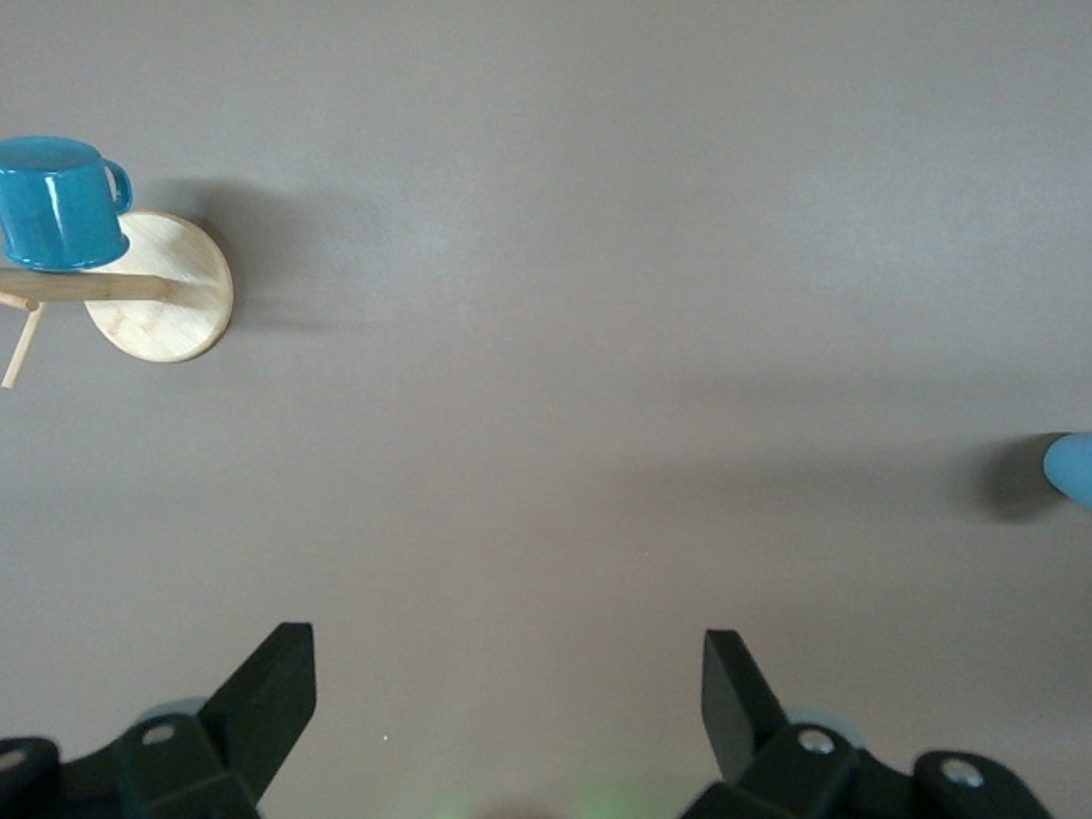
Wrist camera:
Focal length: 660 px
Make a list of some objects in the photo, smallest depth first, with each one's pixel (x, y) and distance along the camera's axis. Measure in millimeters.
1. blue mug: [62, 203], 429 mm
2. wooden mug rack: [169, 297], 574 mm

